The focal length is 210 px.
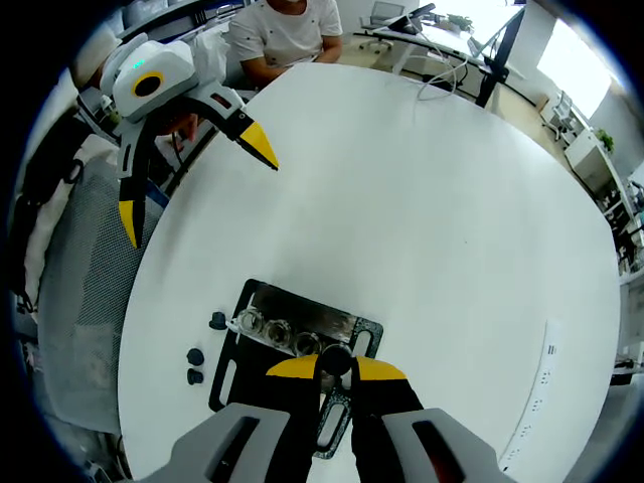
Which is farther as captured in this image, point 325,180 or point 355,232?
point 325,180

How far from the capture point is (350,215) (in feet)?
0.73

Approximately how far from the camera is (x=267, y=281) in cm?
20.2

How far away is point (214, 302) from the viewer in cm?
19.5

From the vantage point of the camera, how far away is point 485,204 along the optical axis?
23.1cm

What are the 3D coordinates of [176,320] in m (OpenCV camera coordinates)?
(-0.179, 0.076, 0.187)

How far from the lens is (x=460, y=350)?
176 mm

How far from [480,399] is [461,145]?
36.5cm

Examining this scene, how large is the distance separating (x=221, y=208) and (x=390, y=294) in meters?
0.21

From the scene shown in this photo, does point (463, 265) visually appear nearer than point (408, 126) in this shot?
Yes

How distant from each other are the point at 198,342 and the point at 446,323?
0.26 meters

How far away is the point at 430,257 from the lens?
209 mm

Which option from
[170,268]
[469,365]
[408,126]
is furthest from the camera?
[408,126]

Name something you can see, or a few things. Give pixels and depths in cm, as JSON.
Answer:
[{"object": "stopper", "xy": [334, 360], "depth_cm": 11.4}]

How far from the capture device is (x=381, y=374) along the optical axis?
8.2cm

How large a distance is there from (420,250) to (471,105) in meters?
0.43

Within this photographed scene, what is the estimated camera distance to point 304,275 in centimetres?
20.4

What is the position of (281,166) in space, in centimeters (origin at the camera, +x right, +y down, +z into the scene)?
(-6.6, -11.1, 24.8)
